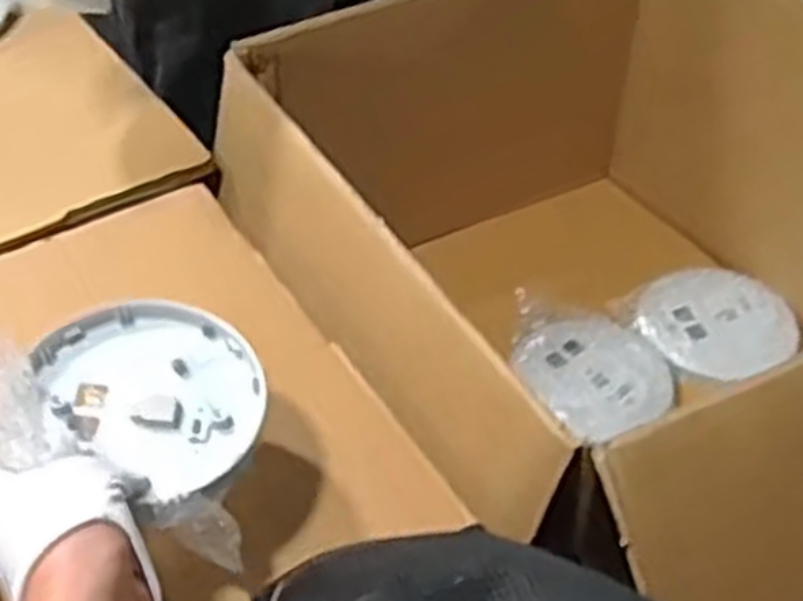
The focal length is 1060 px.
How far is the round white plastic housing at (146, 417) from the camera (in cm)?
57.3
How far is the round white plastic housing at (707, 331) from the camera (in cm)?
95.3
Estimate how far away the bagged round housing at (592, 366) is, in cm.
91.5
